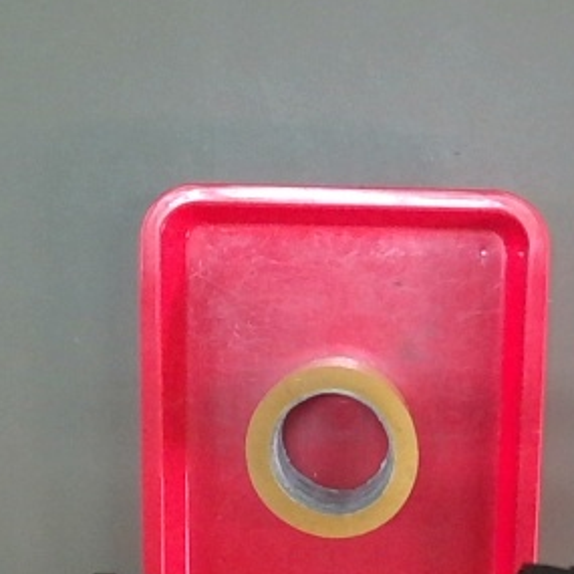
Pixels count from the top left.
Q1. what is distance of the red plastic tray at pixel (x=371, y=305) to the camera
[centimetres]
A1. 53.6

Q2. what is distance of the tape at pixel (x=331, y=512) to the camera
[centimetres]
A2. 50.5

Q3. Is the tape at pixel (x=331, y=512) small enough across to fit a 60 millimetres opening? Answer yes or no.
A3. no

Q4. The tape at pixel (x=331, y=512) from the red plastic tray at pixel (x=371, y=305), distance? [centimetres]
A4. 14.1

